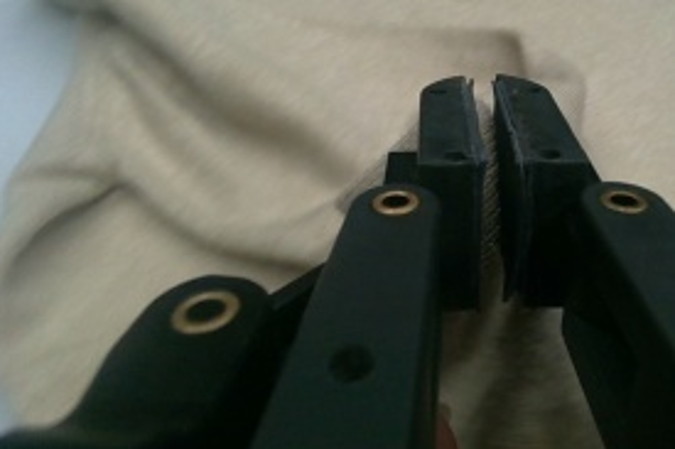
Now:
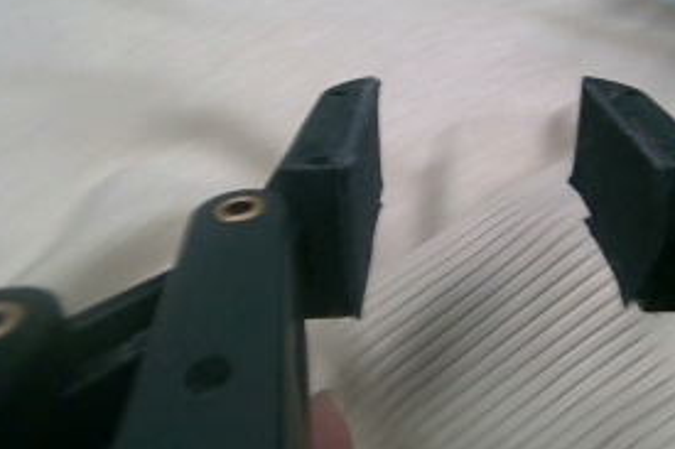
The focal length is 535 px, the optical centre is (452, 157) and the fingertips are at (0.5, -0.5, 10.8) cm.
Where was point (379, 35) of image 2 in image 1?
[599, 15]
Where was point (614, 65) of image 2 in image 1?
out of view
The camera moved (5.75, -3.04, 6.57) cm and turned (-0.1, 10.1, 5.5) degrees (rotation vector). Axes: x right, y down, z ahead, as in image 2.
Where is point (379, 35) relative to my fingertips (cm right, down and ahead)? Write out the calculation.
Match in image 1: (599, 15)
Lens distortion: small
With the camera's turn undone = (599, 15) rotated by (0.1, -10.1, -5.5) degrees = (488, 10)
Disparity in x = 488 - 379 = 109 px
Pixels from centre = 488 - 452 = 36 px
Depth = (focal length * move right - pixels from centre * move ahead) / disparity = (535 * 5.75 - 36 * 6.57) / 109 = (3076.25 - 236.52) / 109 = 2839.73 / 109 = 26.1 cm
Right of the camera = (x - centre x) * depth / focal length = (379 - 452) * 26.1 / 535 = -3.6 cm
Down from the camera = (y - centre y) * depth / focal length = (35 - 157) * 26.1 / 535 = -6.0 cm
From the fingertips = (right, down, depth) - fingertips = (-3.6, -6.0, 26.1) - (0.5, -0.5, 10.8) = (-4.1, -5.5, 15.3) cm
Would the fingertips close on that exact spot? no
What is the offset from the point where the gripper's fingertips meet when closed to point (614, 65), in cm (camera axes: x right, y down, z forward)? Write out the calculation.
Match in image 1: out of view, so can't triangulate
Depth by eye: about 26.4 cm
Right of the camera = (x - centre x) * depth / focal length = (614 - 452) * 26.4 / 535 = 8.0 cm
Down from the camera = (y - centre y) * depth / focal length = (65 - 157) * 26.4 / 535 = -4.5 cm
From the fingertips = (right, down, depth) - fingertips = (8.0, -4.5, 26.4) - (0.5, -0.5, 10.8) = (7.5, -4.0, 15.6) cm
Would the fingertips close on that exact spot? no
